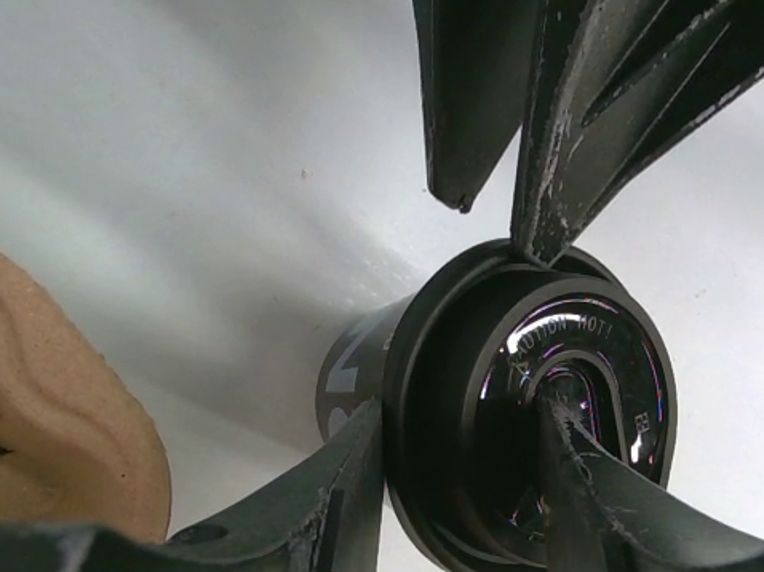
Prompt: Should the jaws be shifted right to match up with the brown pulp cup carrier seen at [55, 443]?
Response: no

